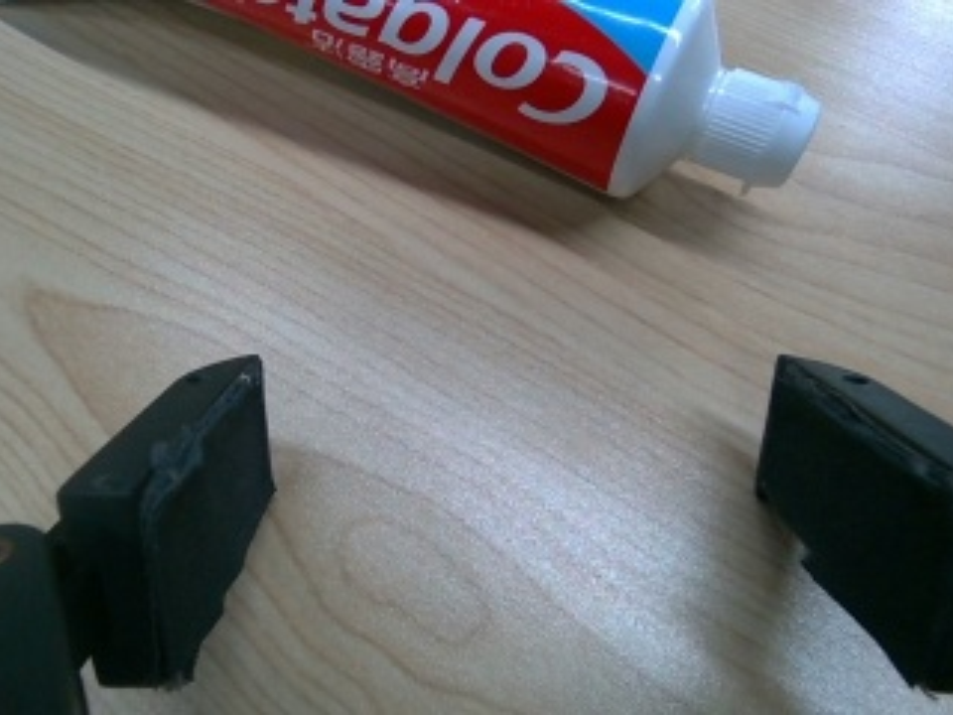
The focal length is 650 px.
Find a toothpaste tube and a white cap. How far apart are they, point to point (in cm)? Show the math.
Toothpaste tube: at (591, 81), depth ≈ 10.6 cm
White cap: at (757, 123), depth ≈ 10.9 cm
Offset in the image plane ≈ 3.0 cm
Depth offset = 10.9 − 10.6 = 0.3 cm
Distance = √(offset in the image plane² + depth offset²) = √(3.0² + 0.3²) = 3.0 cm
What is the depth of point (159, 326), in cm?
12.0
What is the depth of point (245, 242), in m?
0.129
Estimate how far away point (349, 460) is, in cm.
10.7
